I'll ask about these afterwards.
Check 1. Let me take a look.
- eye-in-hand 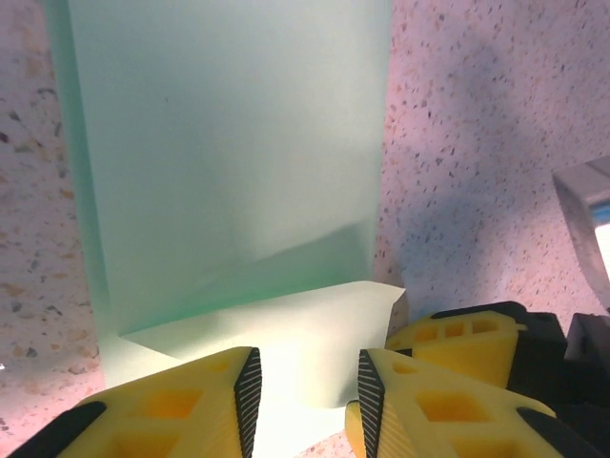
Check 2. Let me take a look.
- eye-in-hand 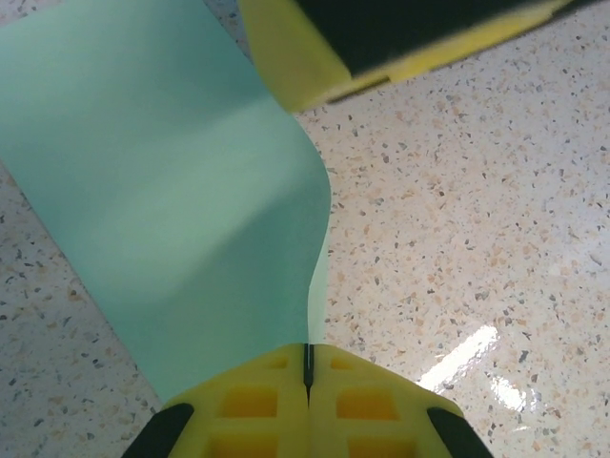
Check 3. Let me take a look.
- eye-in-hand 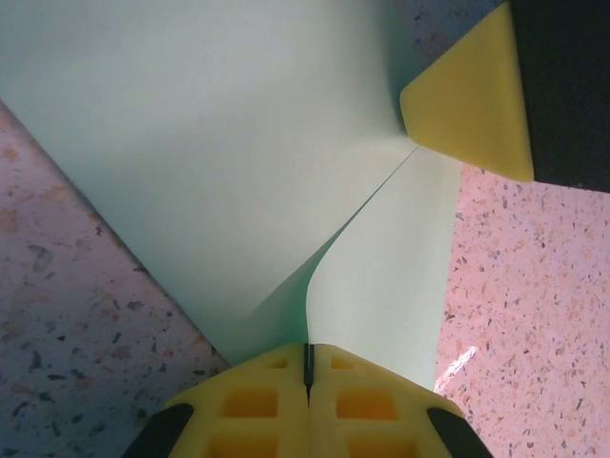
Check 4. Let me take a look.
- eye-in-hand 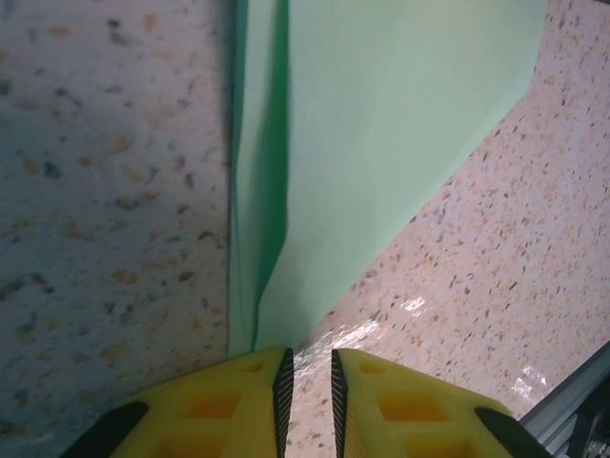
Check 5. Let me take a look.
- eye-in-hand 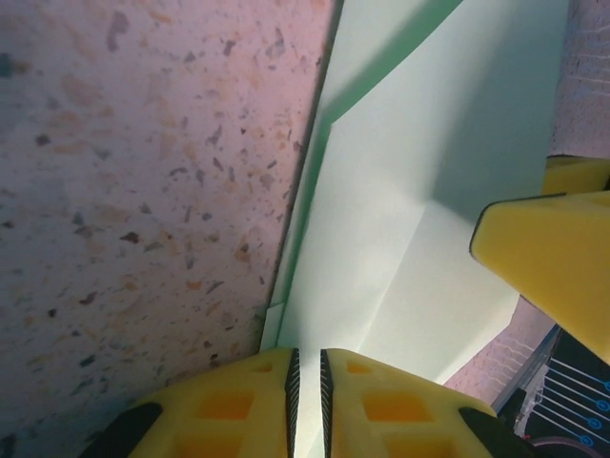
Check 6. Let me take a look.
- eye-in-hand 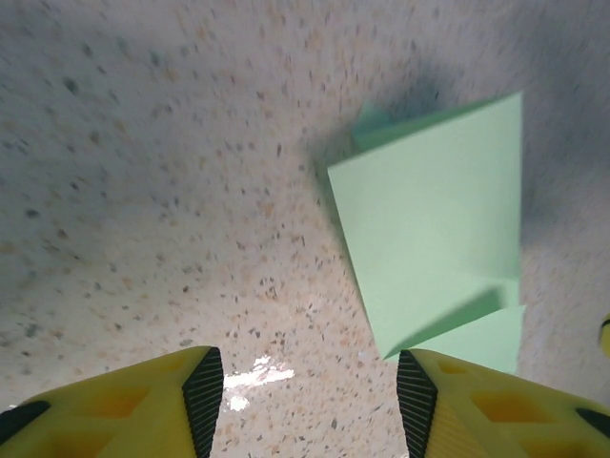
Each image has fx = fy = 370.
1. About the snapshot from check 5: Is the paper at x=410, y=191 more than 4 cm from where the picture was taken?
yes
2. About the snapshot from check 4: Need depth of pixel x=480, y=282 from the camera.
about 13.7 cm
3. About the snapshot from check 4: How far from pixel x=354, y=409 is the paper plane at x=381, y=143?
about 5.8 cm
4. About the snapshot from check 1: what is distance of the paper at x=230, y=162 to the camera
about 10.5 cm
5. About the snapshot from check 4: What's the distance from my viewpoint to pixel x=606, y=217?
about 19.0 cm
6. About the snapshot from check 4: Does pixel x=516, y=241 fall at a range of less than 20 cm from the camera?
yes
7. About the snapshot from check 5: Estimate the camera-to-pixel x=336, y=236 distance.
about 8.7 cm
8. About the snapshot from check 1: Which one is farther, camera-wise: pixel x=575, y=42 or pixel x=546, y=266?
pixel x=546, y=266
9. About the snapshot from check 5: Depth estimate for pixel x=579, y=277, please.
about 8.1 cm
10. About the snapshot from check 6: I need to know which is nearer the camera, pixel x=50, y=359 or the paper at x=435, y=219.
pixel x=50, y=359
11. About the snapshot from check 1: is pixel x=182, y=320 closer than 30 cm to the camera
yes
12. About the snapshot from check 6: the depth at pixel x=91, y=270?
about 11.8 cm
